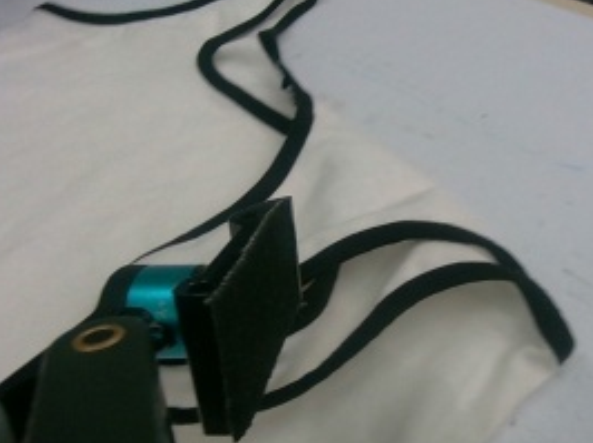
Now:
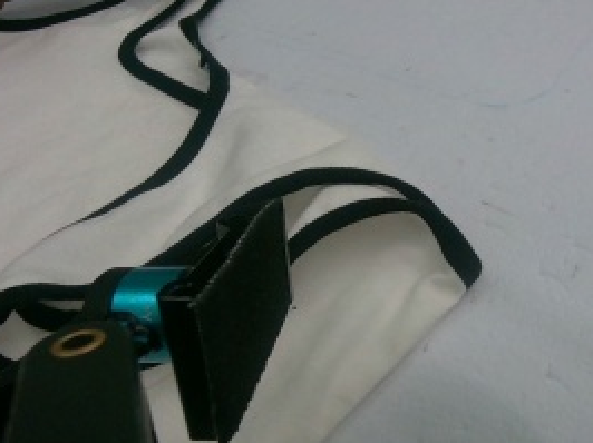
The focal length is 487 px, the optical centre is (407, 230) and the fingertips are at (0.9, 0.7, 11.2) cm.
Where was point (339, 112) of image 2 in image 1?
[423, 156]
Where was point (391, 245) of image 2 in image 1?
[485, 312]
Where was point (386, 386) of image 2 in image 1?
out of view
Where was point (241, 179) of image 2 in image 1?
[333, 220]
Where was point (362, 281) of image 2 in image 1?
[457, 348]
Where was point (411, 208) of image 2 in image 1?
[505, 275]
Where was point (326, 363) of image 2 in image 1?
[421, 431]
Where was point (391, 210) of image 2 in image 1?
[487, 277]
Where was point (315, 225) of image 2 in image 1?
[414, 284]
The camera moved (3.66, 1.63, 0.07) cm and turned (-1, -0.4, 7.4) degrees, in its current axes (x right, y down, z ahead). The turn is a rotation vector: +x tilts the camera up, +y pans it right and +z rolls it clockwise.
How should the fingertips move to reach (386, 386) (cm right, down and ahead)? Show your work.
In image 1: out of view, so can't triangulate
Estimated depth ~ 14.3 cm
Right of the camera = (x - centre x) * depth / focal length = (386 - 407) * 14.3 / 487 = -0.6 cm
Down from the camera = (y - centre y) * depth / focal length = (386 - 230) * 14.3 / 487 = 4.6 cm
From the fingertips = (right, down, depth) - fingertips = (-0.6, 4.6, 14.3) - (0.9, 0.7, 11.2) = (-1.5, 3.9, 3.1) cm
Between the fingers? no
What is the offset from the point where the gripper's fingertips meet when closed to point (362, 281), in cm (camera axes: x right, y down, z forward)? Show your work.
In image 1: (457, 348)
Lens distortion: small
With the camera's turn undone = (457, 348) rotated by (1, 0.4, -7.4) degrees = (474, 332)
Shift in x = 474 - 362 = 112 px
Pixels from centre = 474 - 407 = 67 px
Depth = (focal length * move right - pixels from centre * move ahead) / shift = (487 * 3.66 - 67 * 0.07) / 112 = (1782.42 - 4.69) / 112 = 1777.73 / 112 = 15.9 cm
Right of the camera = (x - centre x) * depth / focal length = (362 - 407) * 15.9 / 487 = -1.5 cm
Down from the camera = (y - centre y) * depth / focal length = (281 - 230) * 15.9 / 487 = 1.7 cm
From the fingertips = (right, down, depth) - fingertips = (-1.5, 1.7, 15.9) - (0.9, 0.7, 11.2) = (-2.4, 1.0, 4.7) cm
Between the fingers? no
